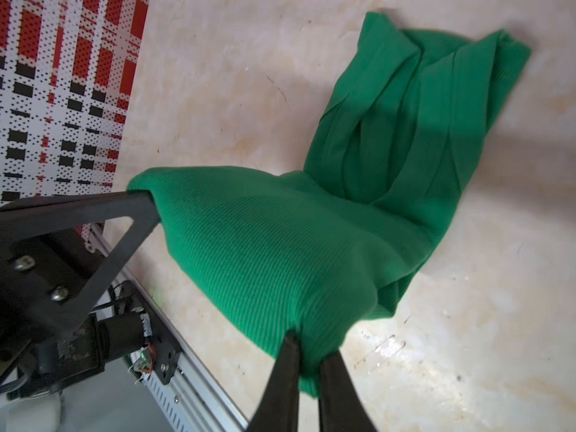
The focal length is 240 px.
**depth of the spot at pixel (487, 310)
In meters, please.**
0.172 m.

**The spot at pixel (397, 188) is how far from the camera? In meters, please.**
0.188 m.

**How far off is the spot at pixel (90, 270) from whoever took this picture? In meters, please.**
0.159 m.

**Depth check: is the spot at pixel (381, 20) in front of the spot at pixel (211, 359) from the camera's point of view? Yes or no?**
Yes.

